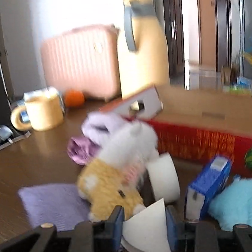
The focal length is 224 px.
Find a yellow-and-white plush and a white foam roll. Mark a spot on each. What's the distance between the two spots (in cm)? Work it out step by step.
Yellow-and-white plush: at (120, 179), depth: about 24.6 cm
White foam roll: at (165, 179), depth: about 25.5 cm
Gap in the image plane: about 5.1 cm
Depth gap = 25.5 - 24.6 = 0.9 cm
Total distance = sqrt(gap in the image plane^2 + depth gap^2) = sqrt(5.1^2 + 0.9^2) = 5.2 cm
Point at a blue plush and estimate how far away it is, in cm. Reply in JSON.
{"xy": [249, 206], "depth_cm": 22.5}
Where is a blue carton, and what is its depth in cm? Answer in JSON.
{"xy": [207, 188], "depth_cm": 23.0}
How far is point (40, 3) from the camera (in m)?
2.731
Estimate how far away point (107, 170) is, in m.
0.254
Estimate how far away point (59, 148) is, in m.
0.445
